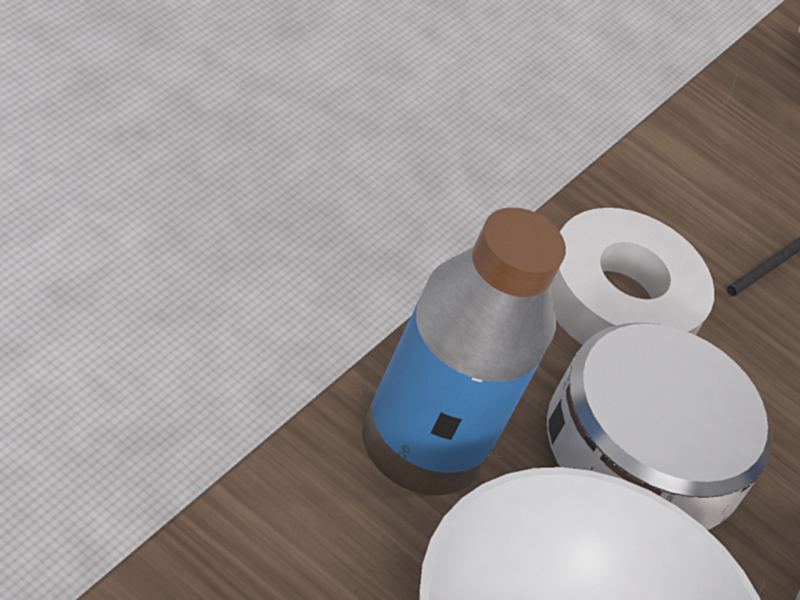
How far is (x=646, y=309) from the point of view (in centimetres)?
81.5

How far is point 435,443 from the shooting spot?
28.29 inches

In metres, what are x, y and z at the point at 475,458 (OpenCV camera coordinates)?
(0.028, 0.059, 0.731)

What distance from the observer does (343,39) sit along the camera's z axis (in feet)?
7.316

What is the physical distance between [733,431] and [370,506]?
0.479 feet

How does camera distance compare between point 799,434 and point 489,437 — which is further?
point 799,434

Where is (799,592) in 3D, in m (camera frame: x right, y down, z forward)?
(0.153, 0.112, 0.753)

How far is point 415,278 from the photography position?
79.33 inches

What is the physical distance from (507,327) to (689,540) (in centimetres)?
10.7

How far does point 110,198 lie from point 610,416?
4.200 feet

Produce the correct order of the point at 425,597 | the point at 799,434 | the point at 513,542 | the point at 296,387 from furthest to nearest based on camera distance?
the point at 296,387 > the point at 799,434 > the point at 513,542 > the point at 425,597

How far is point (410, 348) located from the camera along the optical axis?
2.312ft

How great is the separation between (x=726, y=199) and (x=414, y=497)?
25.3 cm

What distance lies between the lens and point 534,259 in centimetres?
66.8

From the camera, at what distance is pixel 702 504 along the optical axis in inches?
29.28

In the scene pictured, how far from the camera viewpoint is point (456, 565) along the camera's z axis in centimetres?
69.2
